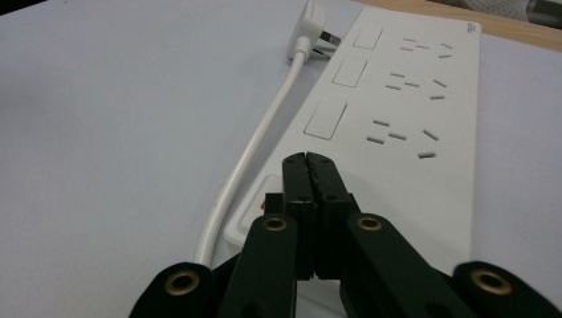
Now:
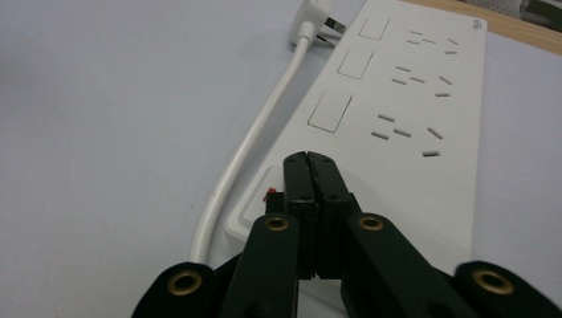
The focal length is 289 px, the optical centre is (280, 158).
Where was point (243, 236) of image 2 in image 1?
[241, 243]
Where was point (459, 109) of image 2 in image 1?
[454, 110]
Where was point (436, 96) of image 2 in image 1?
[431, 99]
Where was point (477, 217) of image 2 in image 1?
[481, 218]
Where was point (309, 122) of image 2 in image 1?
[305, 131]
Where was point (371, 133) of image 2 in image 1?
[367, 138]
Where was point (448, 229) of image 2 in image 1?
[447, 229]
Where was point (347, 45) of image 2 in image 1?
[342, 56]
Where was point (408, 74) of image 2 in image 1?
[402, 80]
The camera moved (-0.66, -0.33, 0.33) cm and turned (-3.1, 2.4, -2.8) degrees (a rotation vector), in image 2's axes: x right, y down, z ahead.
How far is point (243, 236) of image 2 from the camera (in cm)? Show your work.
Match in image 1: (241, 243)
Lens distortion: small
With the camera's turn undone = (241, 243) rotated by (3.1, -2.4, 2.8) degrees = (226, 225)
Disparity in x = 226 - 243 = -17 px
Pixels from centre = 226 - 280 = -54 px
Depth = (focal length · move right - pixels from centre · move ahead) / disparity = (289 · (-0.66) - (-54) · 0.33) / (-17) = (-190.74 - (-17.82)) / (-17) = -172.92 / (-17) = 10.2 cm
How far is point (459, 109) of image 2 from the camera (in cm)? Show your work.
Match in image 1: (454, 110)
Lens distortion: small
With the camera's turn undone = (454, 110) rotated by (3.1, -2.4, 2.8) degrees = (442, 103)
Disparity in x = 442 - 459 = -17 px
Pixels from centre = 442 - 280 = 162 px
Depth = (focal length · move right - pixels from centre · move ahead) / disparity = (289 · (-0.66) - 162 · 0.33) / (-17) = (-190.74 - 53.46) / (-17) = -244.2 / (-17) = 14.4 cm
